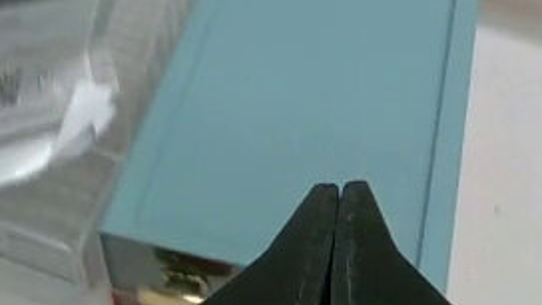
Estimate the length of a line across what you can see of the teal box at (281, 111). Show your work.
True size: about 16.0 cm
Endpoints: (157, 97), (464, 132)
Apparent size = sqrt((464 - 157)^2 + (132 - 97)^2) = 309 px
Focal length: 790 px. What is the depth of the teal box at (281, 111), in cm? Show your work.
Distance from the camera = focal length * true size / apparent size = 790 * 16.0 / 309 = 40.9 cm
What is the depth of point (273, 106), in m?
0.41
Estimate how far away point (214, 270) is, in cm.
36.6
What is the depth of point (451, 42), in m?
0.45
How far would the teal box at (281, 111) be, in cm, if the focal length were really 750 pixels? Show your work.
Distance from the camera = focal length * true size / apparent size = 750 * 16.0 / 309 = 38.8 cm
